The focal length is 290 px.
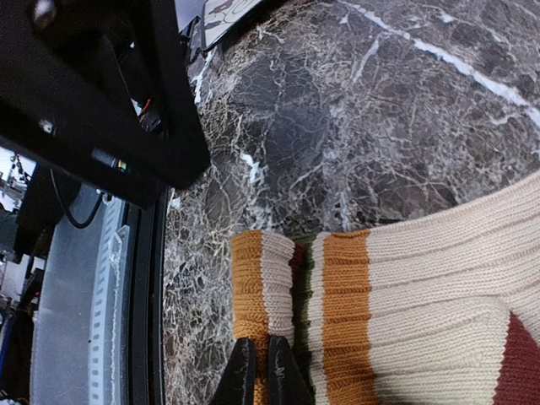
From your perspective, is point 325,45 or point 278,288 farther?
point 325,45

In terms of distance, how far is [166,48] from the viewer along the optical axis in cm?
7.3

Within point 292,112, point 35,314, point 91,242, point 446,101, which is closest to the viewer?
point 446,101

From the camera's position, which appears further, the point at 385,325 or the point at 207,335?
the point at 207,335

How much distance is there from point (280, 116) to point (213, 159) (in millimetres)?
56

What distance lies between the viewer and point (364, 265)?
0.297ft

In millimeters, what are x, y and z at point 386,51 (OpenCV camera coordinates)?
(65, -79, 127)

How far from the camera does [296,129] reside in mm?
148

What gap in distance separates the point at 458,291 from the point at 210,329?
0.112 meters

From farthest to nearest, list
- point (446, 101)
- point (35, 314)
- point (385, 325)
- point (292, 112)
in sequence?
point (35, 314)
point (292, 112)
point (446, 101)
point (385, 325)

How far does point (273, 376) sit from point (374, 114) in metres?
0.111

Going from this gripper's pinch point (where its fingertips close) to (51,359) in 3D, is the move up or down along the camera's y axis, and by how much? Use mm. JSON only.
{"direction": "down", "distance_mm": 170}

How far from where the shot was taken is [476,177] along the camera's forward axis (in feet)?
0.262

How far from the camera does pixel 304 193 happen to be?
0.421 ft

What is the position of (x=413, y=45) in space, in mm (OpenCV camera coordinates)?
(76, -78, 116)

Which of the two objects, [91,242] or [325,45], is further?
[91,242]

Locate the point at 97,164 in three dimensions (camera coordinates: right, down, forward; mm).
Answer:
(-61, -14, 95)

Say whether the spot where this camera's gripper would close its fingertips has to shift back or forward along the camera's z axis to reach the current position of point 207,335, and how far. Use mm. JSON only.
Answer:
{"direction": "forward", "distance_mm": 38}

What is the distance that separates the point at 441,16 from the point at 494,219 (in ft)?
0.376

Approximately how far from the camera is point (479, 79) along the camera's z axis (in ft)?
0.289

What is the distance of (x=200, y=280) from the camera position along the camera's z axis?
0.152m

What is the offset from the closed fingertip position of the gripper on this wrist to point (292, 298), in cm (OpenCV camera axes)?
(1.1, -1.7, 0.9)

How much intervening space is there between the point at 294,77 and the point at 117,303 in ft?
0.694

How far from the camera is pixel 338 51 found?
151 mm

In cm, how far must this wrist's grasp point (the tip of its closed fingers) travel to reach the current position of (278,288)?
2.3

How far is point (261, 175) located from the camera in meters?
0.152

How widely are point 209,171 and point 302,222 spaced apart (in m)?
0.088
